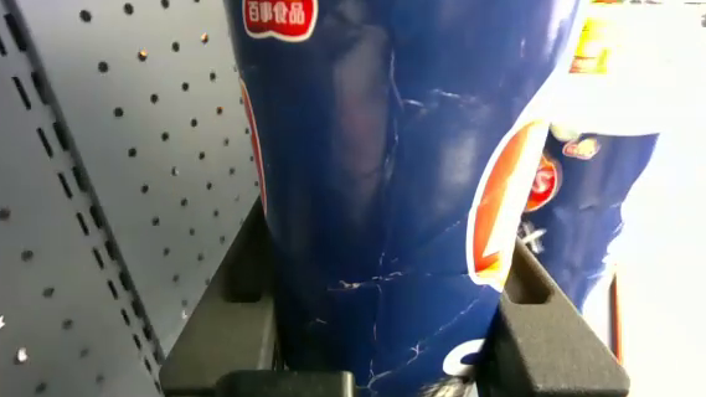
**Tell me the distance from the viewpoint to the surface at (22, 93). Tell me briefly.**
About 207 mm from the camera.

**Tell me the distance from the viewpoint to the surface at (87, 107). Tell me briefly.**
About 239 mm from the camera.

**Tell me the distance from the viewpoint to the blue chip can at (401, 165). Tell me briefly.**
About 55 mm from the camera.

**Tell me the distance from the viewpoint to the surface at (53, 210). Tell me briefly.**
About 232 mm from the camera.

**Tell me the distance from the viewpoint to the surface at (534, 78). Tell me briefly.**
About 53 mm from the camera.

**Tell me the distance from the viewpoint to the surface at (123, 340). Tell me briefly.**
About 286 mm from the camera.

